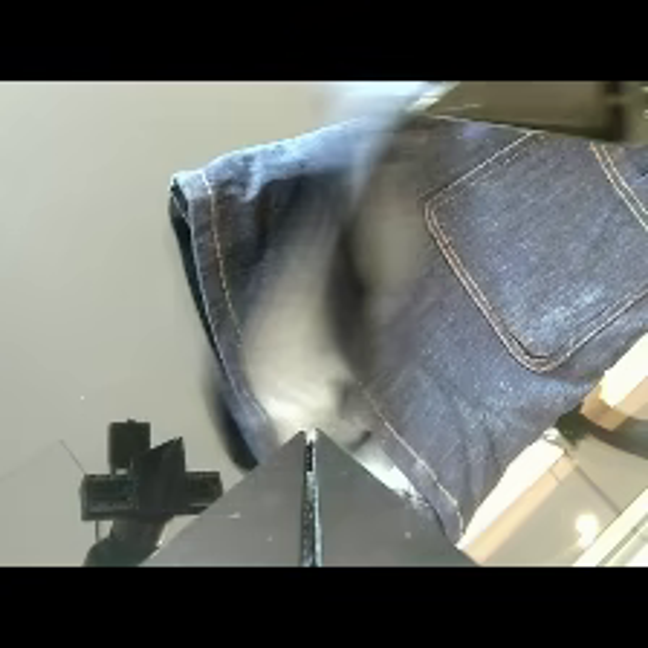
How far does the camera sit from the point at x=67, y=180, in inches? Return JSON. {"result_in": 15.7}
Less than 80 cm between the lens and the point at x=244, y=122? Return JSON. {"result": true}
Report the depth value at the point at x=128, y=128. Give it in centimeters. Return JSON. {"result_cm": 41.2}
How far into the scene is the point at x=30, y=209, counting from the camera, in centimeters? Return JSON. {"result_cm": 39.4}
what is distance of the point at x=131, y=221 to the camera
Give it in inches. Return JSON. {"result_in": 15.9}
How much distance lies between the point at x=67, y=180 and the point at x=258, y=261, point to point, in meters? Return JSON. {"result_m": 0.121}
